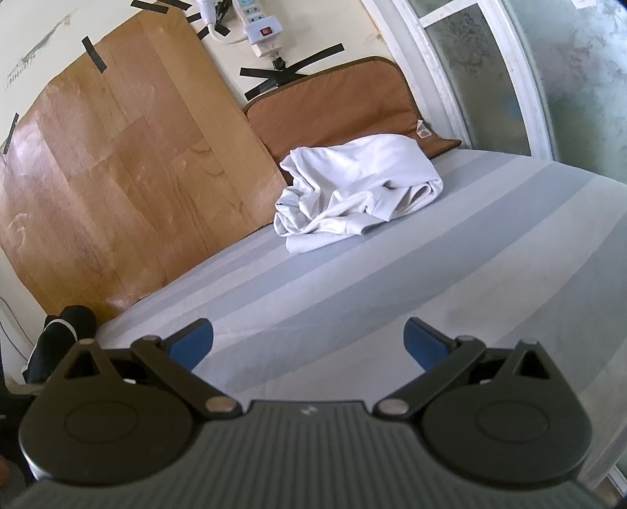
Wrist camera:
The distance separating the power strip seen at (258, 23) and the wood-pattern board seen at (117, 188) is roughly 0.365 meters.
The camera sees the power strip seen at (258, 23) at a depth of 0.360 meters.
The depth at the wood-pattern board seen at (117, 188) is 0.406 meters.
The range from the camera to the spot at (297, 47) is 0.396 meters.
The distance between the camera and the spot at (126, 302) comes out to 0.462 meters.
